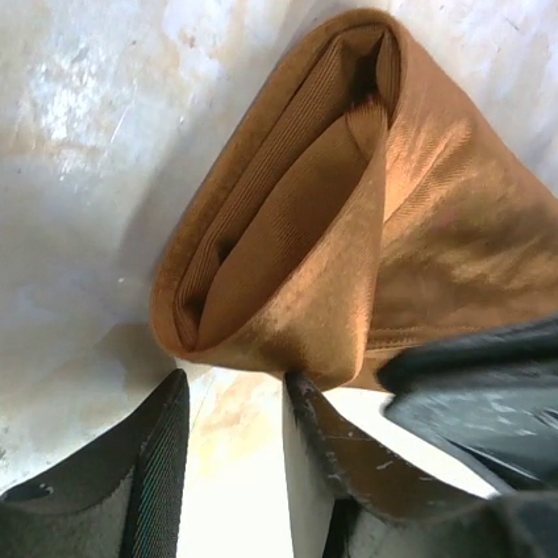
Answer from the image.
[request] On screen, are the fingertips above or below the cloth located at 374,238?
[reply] below
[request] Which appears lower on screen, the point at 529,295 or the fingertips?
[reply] the fingertips
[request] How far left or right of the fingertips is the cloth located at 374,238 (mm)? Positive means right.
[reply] 31
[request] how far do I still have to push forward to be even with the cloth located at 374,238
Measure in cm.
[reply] 1.2
